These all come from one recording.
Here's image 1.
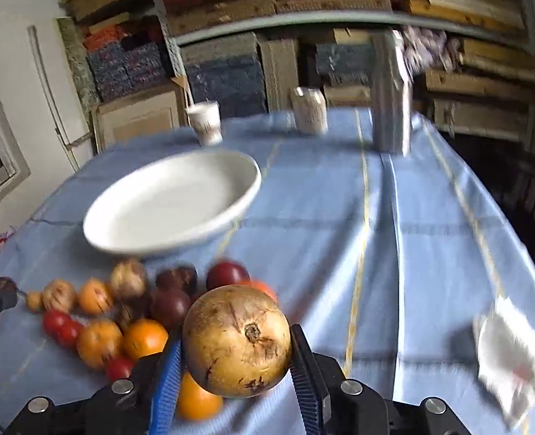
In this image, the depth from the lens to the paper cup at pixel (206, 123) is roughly 595 mm.
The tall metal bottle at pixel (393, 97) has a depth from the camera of 409 mm.
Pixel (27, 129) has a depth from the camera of 1090 mm.
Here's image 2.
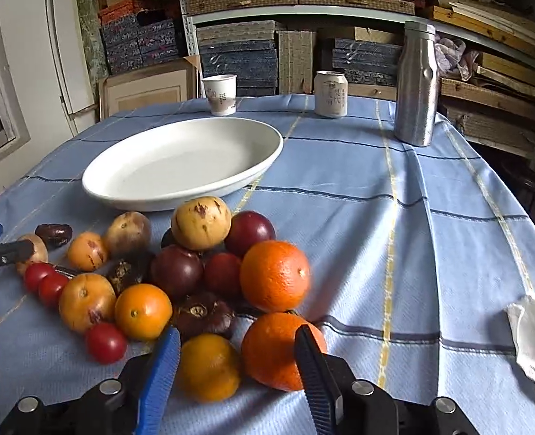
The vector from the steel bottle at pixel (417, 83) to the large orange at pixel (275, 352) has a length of 448 mm.
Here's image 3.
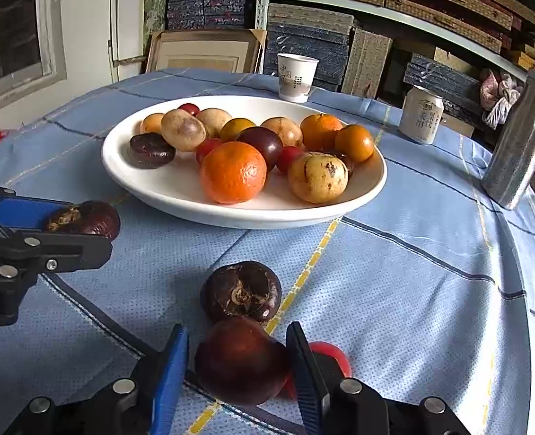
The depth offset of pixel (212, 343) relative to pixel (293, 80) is -362 mm.
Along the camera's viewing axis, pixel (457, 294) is 181 mm out.
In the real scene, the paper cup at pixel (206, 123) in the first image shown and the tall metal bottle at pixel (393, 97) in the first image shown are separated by 377 mm, point to point.
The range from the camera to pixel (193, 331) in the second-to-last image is 159 mm.
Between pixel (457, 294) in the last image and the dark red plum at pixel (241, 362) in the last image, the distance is 175 mm.
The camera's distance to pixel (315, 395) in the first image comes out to 68 mm.
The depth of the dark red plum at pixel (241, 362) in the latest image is 97 mm.
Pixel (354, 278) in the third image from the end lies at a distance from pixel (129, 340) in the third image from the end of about 197 mm.
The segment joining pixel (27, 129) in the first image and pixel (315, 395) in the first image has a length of 1702 mm.
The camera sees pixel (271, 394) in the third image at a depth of 99 mm.
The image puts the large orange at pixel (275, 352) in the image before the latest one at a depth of 121 mm.
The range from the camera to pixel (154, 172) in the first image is 469 mm.
